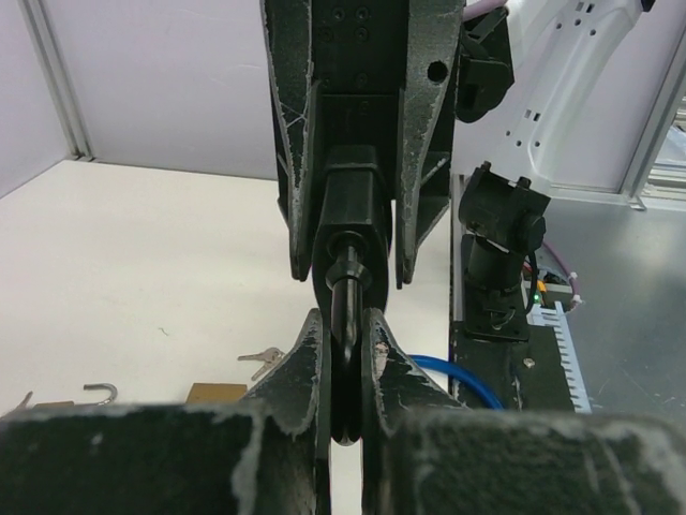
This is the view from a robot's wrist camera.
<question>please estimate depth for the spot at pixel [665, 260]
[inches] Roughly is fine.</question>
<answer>24 inches</answer>
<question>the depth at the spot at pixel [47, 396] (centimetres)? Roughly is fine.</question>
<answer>44 centimetres</answer>
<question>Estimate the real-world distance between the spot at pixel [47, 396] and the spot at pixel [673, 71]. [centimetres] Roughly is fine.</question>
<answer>89 centimetres</answer>
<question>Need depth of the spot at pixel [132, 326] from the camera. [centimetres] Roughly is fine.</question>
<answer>51 centimetres</answer>
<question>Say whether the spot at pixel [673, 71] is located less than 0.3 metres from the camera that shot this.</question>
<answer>no</answer>
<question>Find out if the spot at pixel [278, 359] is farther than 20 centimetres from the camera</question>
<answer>yes</answer>
